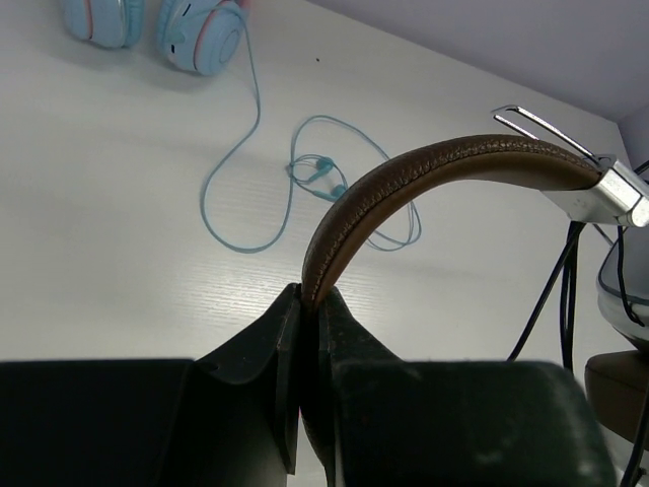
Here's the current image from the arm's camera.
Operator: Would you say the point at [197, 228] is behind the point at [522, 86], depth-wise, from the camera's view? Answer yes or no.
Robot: no
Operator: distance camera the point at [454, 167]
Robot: Roughly 124 mm from the viewpoint.
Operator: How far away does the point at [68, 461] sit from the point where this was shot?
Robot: The depth is 29 mm.
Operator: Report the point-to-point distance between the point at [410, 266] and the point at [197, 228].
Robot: Around 218 mm.
